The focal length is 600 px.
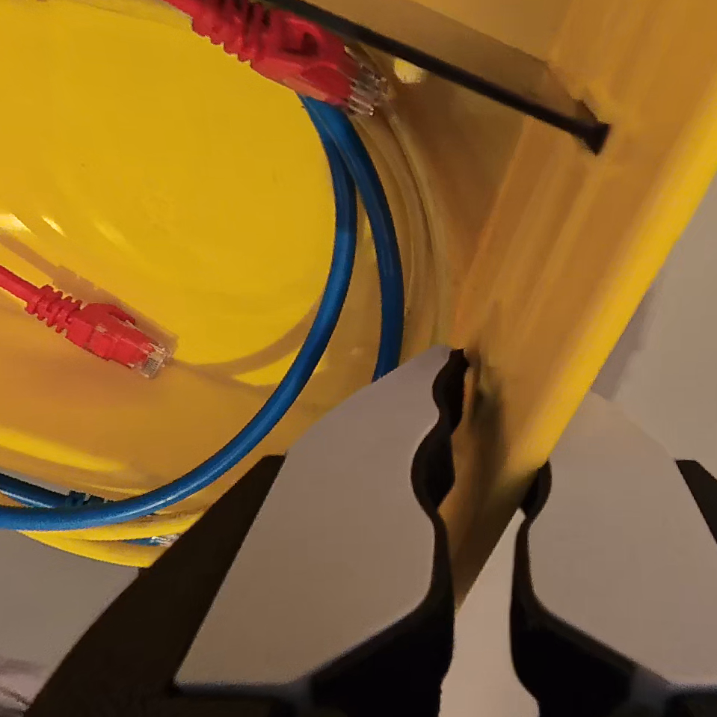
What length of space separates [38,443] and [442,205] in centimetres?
14.7

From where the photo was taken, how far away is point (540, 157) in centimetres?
12.7

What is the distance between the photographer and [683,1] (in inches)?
2.94

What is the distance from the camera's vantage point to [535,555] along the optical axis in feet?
0.243

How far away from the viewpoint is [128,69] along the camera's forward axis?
0.182 meters

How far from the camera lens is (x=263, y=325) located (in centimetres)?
21.4

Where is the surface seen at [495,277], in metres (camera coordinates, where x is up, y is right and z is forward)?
(0.018, 0.034, 0.137)

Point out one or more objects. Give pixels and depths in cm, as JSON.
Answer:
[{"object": "yellow bin", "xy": [685, 80], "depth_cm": 6.9}, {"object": "thin black divider", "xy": [457, 73], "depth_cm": 9.4}]

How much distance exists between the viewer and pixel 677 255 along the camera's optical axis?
0.162m

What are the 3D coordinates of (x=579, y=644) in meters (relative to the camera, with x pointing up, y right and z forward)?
(-0.032, 0.025, 0.062)

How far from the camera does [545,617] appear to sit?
6.6 cm

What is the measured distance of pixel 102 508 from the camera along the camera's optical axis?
0.641 feet

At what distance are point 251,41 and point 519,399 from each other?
0.289ft
